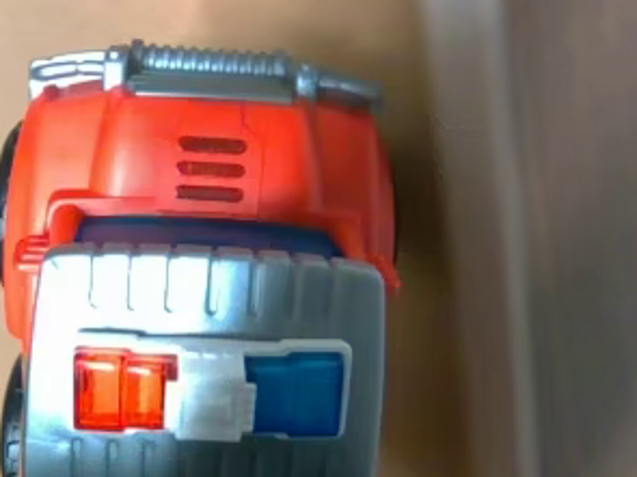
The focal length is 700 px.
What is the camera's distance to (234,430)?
73 millimetres

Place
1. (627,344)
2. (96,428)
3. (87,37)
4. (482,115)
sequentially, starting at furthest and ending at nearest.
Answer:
1. (627,344)
2. (482,115)
3. (87,37)
4. (96,428)

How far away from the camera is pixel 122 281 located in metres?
0.072

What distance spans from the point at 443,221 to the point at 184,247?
16.9 cm

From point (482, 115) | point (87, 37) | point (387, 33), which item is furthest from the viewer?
point (482, 115)

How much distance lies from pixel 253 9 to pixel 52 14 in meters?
0.054

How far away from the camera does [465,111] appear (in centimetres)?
23.2

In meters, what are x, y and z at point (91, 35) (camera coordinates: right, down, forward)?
(-0.057, -0.051, 0.173)

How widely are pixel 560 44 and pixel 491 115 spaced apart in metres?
0.033

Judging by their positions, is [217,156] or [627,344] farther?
[627,344]

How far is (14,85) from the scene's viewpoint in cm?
16.5

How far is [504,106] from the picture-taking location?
23.9 centimetres

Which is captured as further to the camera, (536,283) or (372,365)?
(536,283)

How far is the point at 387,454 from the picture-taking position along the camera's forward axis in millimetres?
243

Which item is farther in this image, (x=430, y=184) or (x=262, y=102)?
(x=430, y=184)

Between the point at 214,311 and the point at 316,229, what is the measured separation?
19 millimetres

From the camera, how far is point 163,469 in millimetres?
72

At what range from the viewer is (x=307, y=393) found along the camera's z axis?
2.99 inches

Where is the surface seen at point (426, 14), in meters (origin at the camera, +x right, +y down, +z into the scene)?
(0.030, -0.065, 0.219)

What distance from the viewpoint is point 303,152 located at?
0.289ft

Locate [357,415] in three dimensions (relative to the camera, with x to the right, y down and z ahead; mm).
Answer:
(4, 20, 78)

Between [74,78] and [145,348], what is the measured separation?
0.039m
